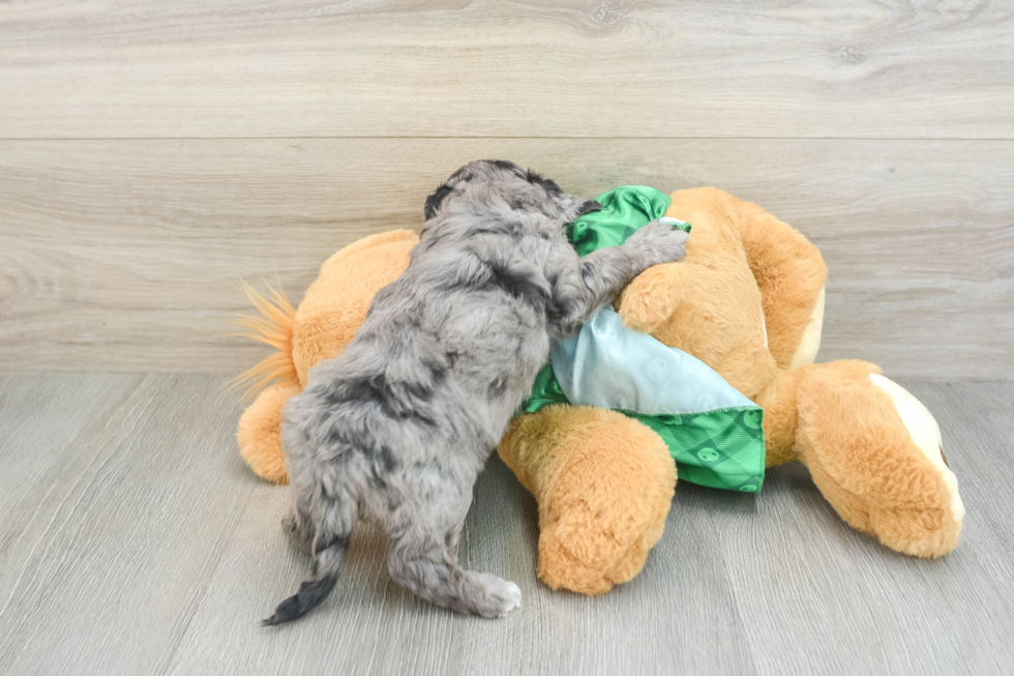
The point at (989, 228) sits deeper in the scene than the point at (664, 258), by 0.130 meters.
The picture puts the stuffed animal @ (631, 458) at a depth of 0.634 meters.
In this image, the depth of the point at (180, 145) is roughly 0.791 meters.
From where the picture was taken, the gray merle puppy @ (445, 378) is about 0.598 meters away.
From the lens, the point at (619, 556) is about 0.604 meters away.
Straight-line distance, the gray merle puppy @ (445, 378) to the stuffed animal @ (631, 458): 0.140 meters.
